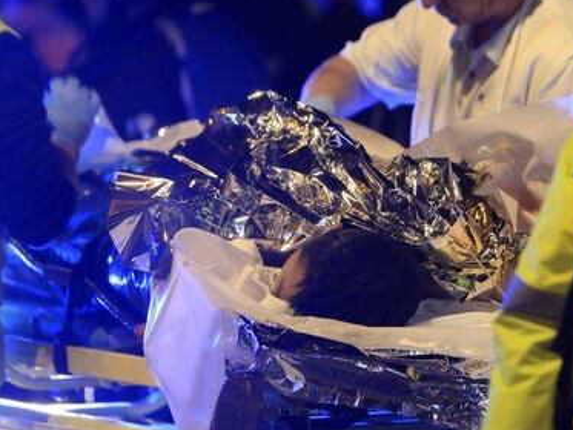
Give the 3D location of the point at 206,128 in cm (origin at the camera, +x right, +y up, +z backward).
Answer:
(-20, 21, -977)

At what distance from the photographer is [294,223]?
9.30 metres

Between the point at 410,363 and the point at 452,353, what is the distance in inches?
3.6

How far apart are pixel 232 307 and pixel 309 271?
0.18 meters

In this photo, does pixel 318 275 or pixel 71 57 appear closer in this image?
pixel 318 275

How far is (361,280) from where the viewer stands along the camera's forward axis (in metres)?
8.48

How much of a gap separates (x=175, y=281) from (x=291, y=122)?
3.25 feet

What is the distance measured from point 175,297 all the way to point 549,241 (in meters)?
2.87

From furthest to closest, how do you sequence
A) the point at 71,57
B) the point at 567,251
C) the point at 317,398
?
the point at 71,57 > the point at 317,398 > the point at 567,251

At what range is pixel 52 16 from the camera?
19.9m

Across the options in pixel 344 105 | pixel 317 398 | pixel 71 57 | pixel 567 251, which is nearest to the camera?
pixel 567 251

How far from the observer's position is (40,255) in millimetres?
10273

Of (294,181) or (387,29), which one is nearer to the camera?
(294,181)

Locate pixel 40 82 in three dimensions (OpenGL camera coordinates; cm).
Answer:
(-57, 31, -918)

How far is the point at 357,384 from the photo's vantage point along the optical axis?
8.24m

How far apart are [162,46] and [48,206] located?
6113 mm

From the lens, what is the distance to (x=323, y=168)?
9.50m

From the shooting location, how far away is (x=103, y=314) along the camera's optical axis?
396 inches

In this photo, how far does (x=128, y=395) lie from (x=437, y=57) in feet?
4.53

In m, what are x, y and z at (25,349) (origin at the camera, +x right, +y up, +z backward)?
(-0.69, -0.35, -10.37)

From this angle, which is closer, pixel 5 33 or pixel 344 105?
pixel 5 33

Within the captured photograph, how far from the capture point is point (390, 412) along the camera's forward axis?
880 centimetres

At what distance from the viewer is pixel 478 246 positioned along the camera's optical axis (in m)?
9.22
